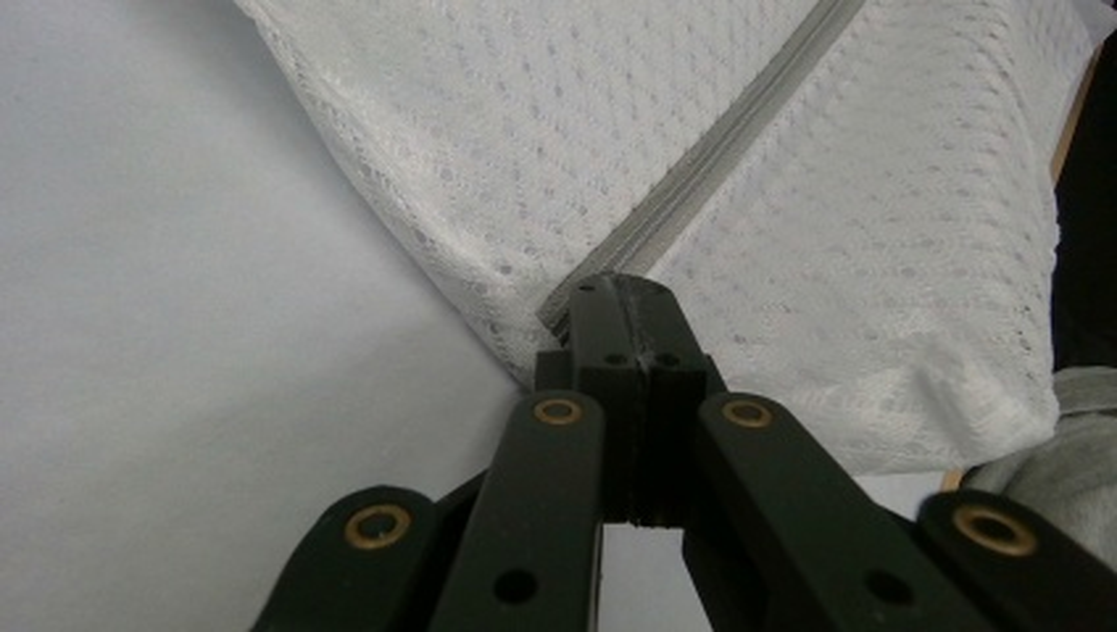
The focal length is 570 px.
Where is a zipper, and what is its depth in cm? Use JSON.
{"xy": [638, 243], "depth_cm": 12.0}
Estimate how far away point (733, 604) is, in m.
0.07
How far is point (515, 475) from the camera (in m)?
0.06
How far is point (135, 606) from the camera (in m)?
0.08
